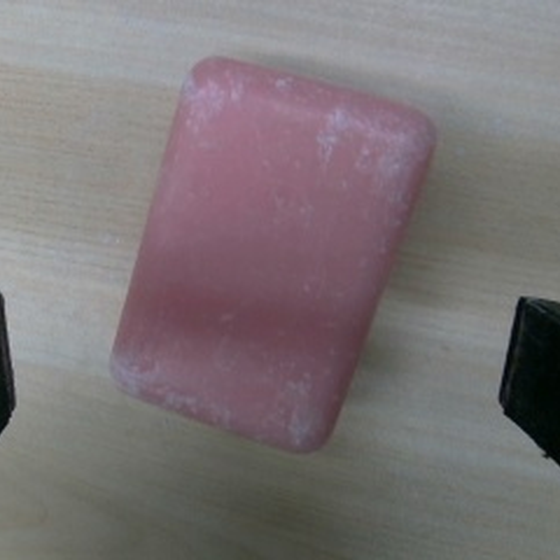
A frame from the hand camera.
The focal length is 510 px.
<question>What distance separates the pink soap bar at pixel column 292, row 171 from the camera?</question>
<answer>Maybe 10.1 cm.</answer>
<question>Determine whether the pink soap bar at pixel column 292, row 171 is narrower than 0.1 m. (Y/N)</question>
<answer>Y</answer>
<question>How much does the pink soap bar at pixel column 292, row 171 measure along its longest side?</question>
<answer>Roughly 7.5 cm at its longest.</answer>
